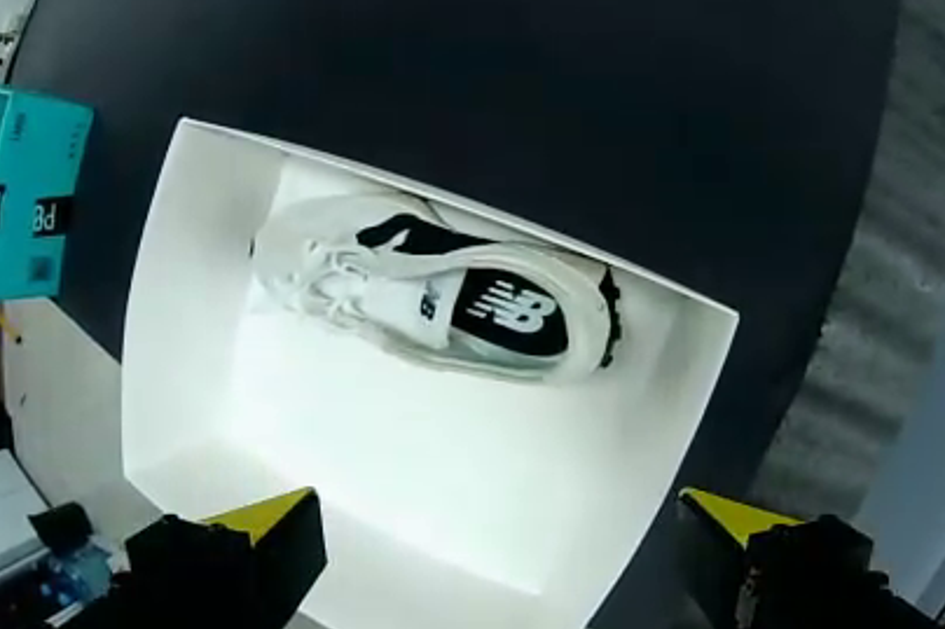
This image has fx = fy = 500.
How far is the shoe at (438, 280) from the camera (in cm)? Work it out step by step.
Actual size ≈ 8.7 cm
Edges: (412, 357), (456, 232)
Apparent size = √((456 − 412)² + (357 − 232)²) = 133 px
Depth = focal length × actual size ÷ apparent size = 500 × 8.7 ÷ 133 = 32.7 cm
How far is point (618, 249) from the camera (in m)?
0.363
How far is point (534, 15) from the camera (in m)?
0.359
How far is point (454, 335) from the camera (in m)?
0.352
